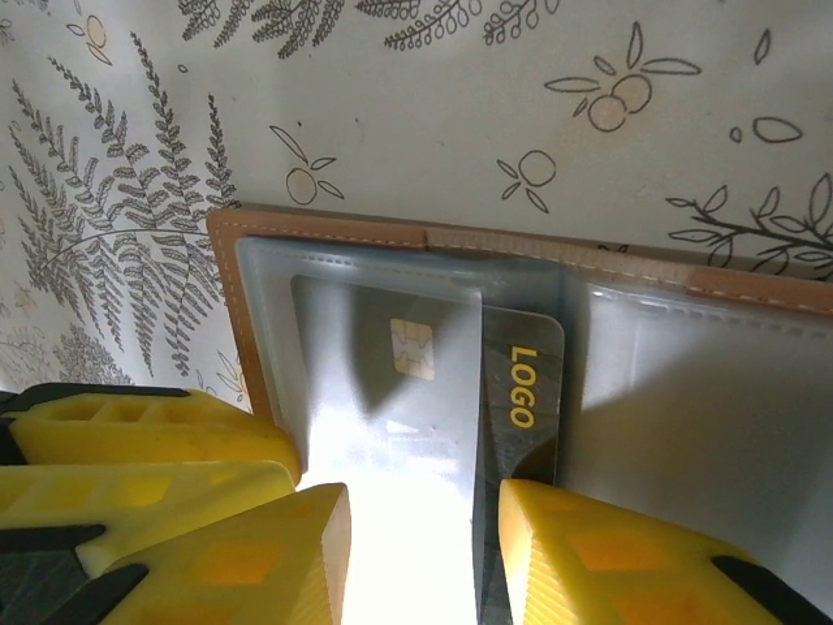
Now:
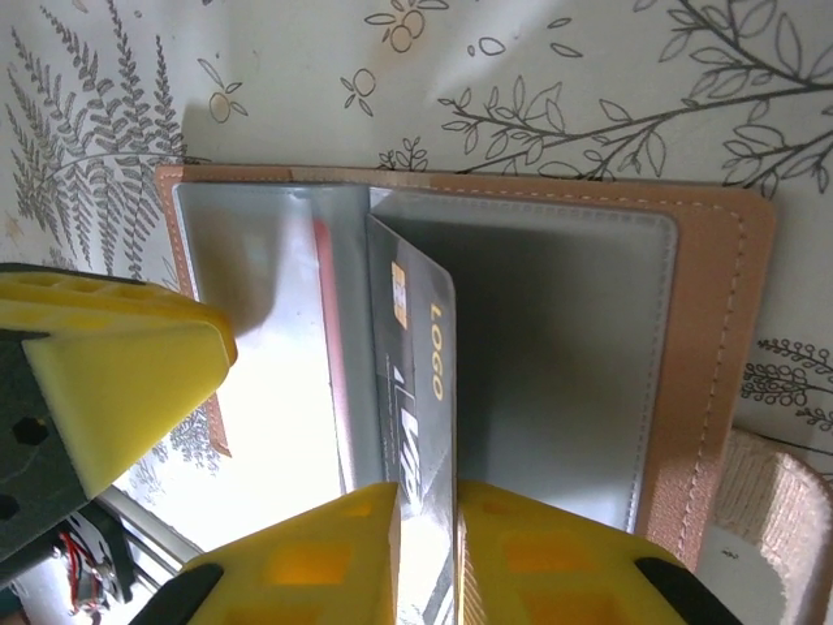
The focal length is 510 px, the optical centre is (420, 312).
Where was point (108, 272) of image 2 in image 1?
[146, 361]
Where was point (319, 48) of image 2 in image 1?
[464, 120]
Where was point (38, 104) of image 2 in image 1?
[49, 169]
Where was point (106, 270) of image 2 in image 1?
[142, 356]
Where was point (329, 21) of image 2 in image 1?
[483, 84]
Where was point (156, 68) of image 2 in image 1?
[209, 134]
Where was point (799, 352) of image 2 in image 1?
out of view
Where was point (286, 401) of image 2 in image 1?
[399, 537]
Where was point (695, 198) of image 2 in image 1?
out of view
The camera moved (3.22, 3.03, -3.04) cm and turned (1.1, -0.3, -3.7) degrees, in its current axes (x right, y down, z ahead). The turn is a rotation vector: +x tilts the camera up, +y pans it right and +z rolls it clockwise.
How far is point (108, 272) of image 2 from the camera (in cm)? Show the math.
Match in image 1: (146, 361)
Lens distortion: small
With the camera's turn undone = (146, 361) rotated by (-1.1, 0.3, 3.7) degrees = (146, 353)
Parallax in y = 353 − 272 = 81 px
Pixels from centre = 353 − 312 = 41 px
Depth = (focal length × move down − pixels from centre × move ahead) / parallax = (510 × 3.03 − 41 × (-3.04)) / 81 = (1545.3 − (-124.64)) / 81 = 1669.94 / 81 = 20.6 cm
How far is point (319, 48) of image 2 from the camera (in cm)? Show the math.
Match in image 1: (464, 120)
Lens distortion: small
With the camera's turn undone = (464, 120) rotated by (-1.1, 0.3, 3.7) degrees = (478, 134)
Parallax in x = 478 − 319 = 159 px
Pixels from centre = 478 − 420 = 58 px
Depth = (focal length × move right − pixels from centre × move ahead) / parallax = (510 × 3.22 − 58 × (-3.04)) / 159 = (1642.2 − (-176.32)) / 159 = 1818.52 / 159 = 11.4 cm
